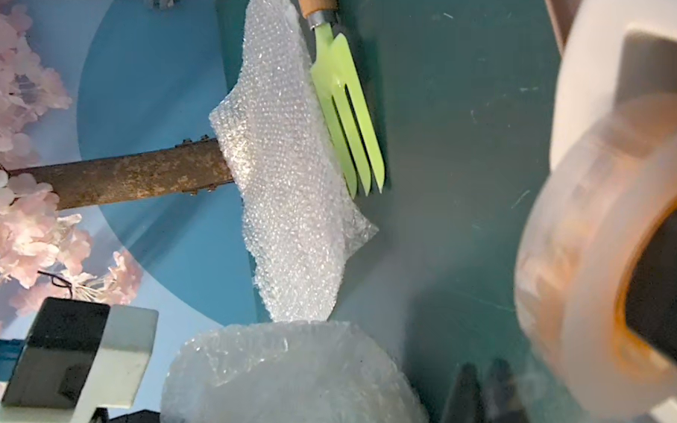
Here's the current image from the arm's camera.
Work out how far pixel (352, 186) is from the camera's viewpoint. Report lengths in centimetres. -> 33.8 cm
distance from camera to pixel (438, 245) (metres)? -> 0.240 m
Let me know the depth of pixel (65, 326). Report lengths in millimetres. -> 256 mm
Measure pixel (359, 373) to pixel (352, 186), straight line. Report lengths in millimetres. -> 106 mm
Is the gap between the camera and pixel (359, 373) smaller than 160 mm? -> no
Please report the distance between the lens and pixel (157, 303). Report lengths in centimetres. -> 92.9 cm
